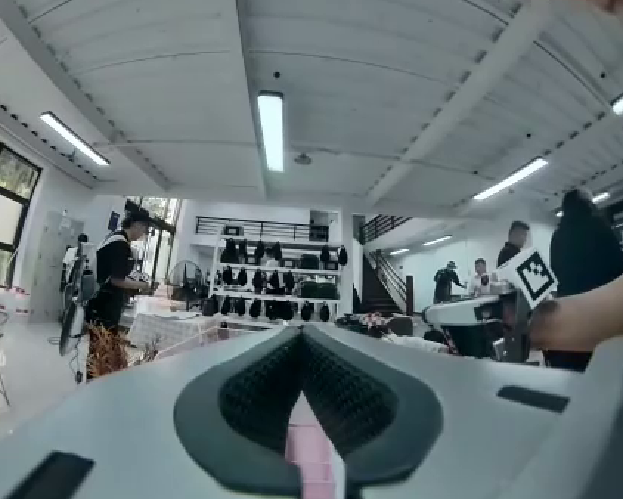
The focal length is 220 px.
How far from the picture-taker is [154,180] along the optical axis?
3.169 meters

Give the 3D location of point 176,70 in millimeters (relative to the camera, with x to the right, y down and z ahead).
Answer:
(-1162, -1523, 1350)

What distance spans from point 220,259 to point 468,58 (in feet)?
12.028

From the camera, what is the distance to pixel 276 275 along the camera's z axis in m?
3.117

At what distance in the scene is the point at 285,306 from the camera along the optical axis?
10.214ft

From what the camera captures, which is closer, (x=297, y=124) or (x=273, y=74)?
(x=273, y=74)

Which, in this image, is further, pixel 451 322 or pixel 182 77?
pixel 182 77

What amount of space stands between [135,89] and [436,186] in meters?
4.395

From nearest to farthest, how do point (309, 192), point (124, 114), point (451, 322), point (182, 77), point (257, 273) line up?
point (451, 322) → point (182, 77) → point (124, 114) → point (257, 273) → point (309, 192)

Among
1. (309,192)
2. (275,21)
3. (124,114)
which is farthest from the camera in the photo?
(309,192)

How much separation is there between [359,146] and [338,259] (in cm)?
161.2

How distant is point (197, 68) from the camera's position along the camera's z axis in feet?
4.487

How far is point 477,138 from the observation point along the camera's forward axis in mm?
2098

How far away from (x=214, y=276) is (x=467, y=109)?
359.0 cm

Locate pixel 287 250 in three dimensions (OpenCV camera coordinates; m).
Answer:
(-0.379, 0.014, 3.447)

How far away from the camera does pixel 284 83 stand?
5.264 feet

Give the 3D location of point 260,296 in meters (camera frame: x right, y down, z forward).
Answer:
(-0.706, 0.659, 3.054)

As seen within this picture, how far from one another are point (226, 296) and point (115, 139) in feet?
8.623

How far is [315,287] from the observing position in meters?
3.330

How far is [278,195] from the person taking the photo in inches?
154.13

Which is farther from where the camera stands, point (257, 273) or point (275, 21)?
point (257, 273)

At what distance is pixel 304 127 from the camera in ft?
7.243

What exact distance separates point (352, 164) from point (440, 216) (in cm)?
255.6
